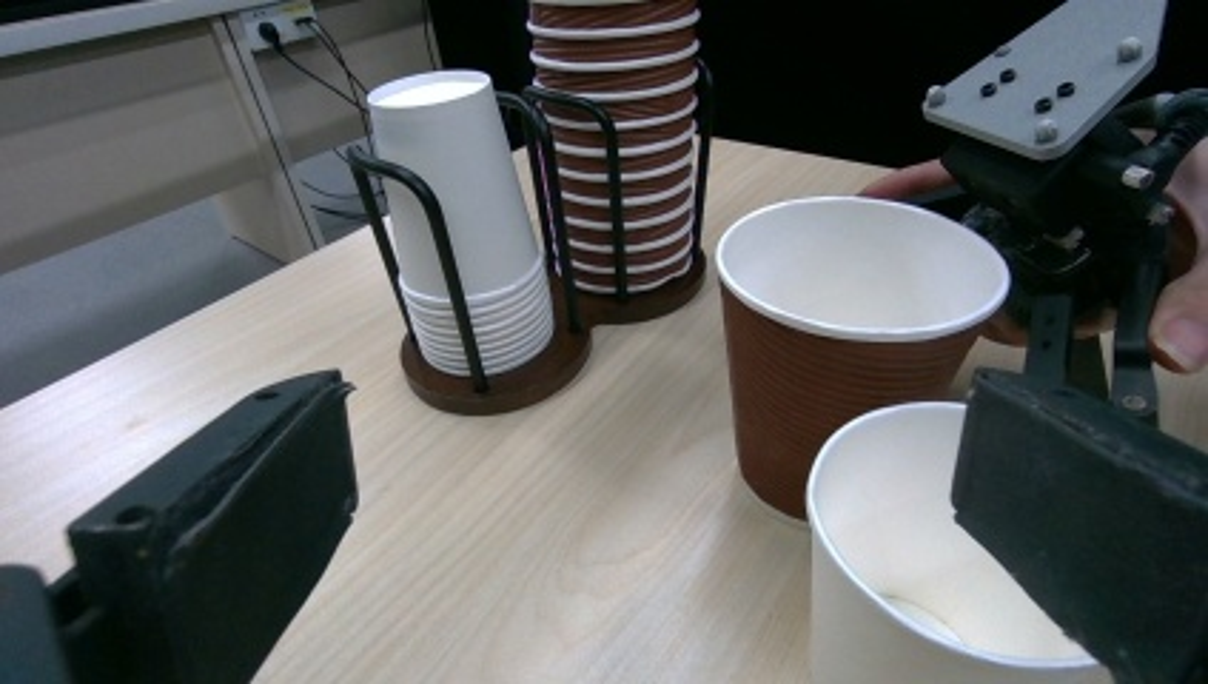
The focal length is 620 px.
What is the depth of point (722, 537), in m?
0.247
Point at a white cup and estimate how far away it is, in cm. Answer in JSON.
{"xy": [898, 568], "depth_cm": 21.0}
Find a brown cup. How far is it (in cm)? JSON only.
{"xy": [839, 371], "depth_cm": 18.5}
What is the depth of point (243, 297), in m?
0.427
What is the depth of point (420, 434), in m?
0.306
